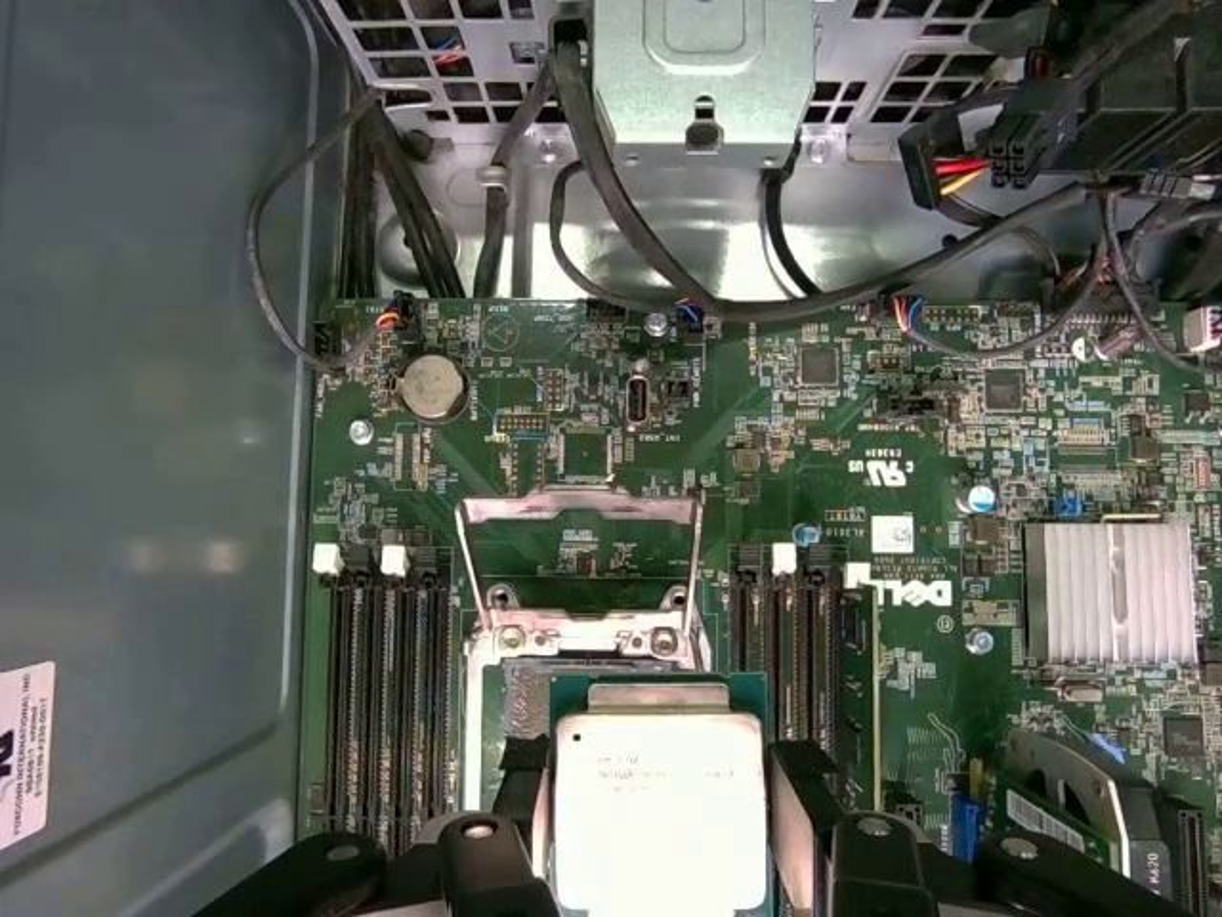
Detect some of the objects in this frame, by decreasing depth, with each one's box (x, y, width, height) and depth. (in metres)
1. black cable: [474, 61, 80, 237], 0.262 m
2. black cable: [370, 107, 96, 191], 0.259 m
3. black cable: [764, 139, 57, 157], 0.252 m
4. black cable: [244, 90, 134, 283], 0.237 m
5. black memory slot: [422, 577, 29, 241], 0.236 m
6. green expansion card: [302, 302, 920, 573], 0.235 m
7. black memory slot: [325, 583, 26, 248], 0.235 m
8. black memory slot: [348, 581, 30, 252], 0.233 m
9. black memory slot: [388, 585, 30, 271], 0.232 m
10. black memory slot: [762, 575, 30, 164], 0.231 m
11. black memory slot: [790, 571, 29, 168], 0.230 m
12. black cable: [907, 237, 202, 124], 0.229 m
13. black cable: [1104, 195, 114, 179], 0.228 m
14. metal cpu socket bracket: [454, 487, 256, 321], 0.227 m
15. silver heatsink: [1023, 522, 174, 143], 0.225 m
16. black cable: [938, 195, 124, 84], 0.223 m
17. black cable: [556, 44, 530, 279], 0.173 m

